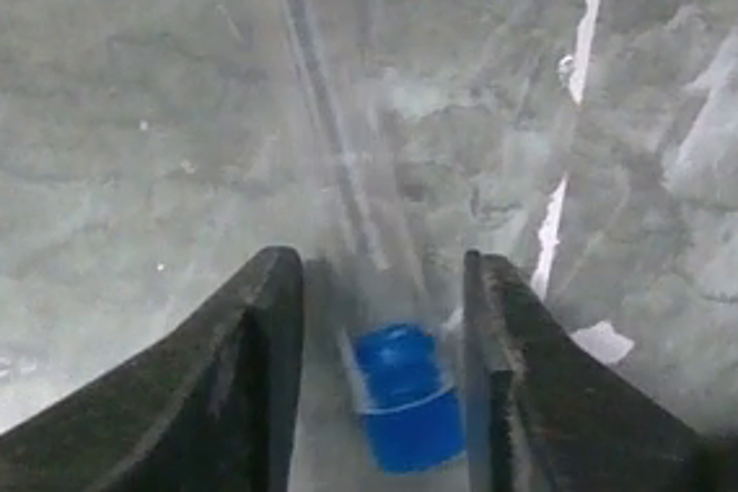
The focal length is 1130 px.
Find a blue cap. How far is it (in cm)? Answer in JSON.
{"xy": [407, 415], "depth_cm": 15.3}
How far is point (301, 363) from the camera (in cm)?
15.5
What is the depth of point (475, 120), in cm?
15.2
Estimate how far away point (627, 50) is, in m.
0.150
